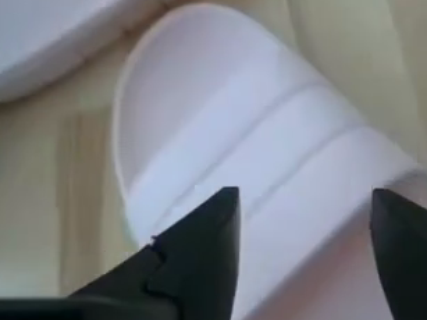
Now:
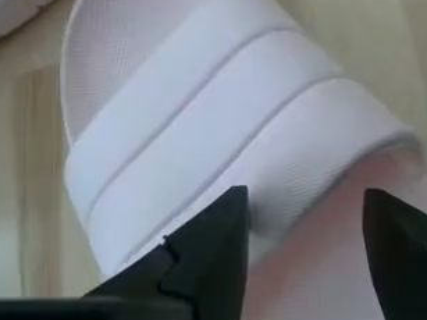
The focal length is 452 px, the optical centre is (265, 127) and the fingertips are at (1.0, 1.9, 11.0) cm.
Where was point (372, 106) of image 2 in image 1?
[391, 149]
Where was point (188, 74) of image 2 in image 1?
[238, 122]
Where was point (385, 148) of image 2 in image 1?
[401, 183]
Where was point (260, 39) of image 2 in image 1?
[300, 94]
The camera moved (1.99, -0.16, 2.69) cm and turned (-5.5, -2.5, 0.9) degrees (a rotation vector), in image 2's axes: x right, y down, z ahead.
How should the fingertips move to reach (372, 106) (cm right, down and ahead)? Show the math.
Same point in image 1: (391, 149)
Lens distortion: small
With the camera's turn undone = (391, 149) rotated by (5.5, 2.5, -0.9) degrees = (413, 103)
Disparity in x = 413 − 372 = 41 px
Pixels from centre = 413 − 265 = 148 px
Depth = (focal length × move right − pixels from centre × move ahead) / disparity = (452 × 1.99 − 148 × 2.69) / 41 = (899.48 − 398.12) / 41 = 501.36 / 41 = 12.2 cm
Right of the camera = (x − centre x) × depth / focal length = (372 − 265) × 12.2 / 452 = 2.9 cm
Down from the camera = (y − centre y) × depth / focal length = (106 − 127) × 12.2 / 452 = -0.6 cm
From the fingertips = (right, down, depth) − fingertips = (2.9, -0.6, 12.2) − (1.0, 1.9, 11.0) = (1.9, -2.5, 1.2) cm
Between the fingers? no
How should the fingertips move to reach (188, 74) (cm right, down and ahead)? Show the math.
Same point in image 1: (238, 122)
Lens distortion: small
With the camera's turn undone = (238, 122) rotated by (5.5, 2.5, -0.9) degrees = (257, 79)
Disparity in x = 257 − 188 = 69 px
Pixels from centre = 257 − 265 = -8 px
Depth = (focal length × move right − pixels from centre × move ahead) / disparity = (452 × 1.99 − (-8) × 2.69) / 69 = (899.48 − (-21.52)) / 69 = 921 / 69 = 13.3 cm
Right of the camera = (x − centre x) × depth / focal length = (188 − 265) × 13.3 / 452 = -2.3 cm
Down from the camera = (y − centre y) × depth / focal length = (74 − 127) × 13.3 / 452 = -1.6 cm
From the fingertips = (right, down, depth) − fingertips = (-2.3, -1.6, 13.3) − (1.0, 1.9, 11.0) = (-3.3, -3.5, 2.3) cm
Between the fingers? no
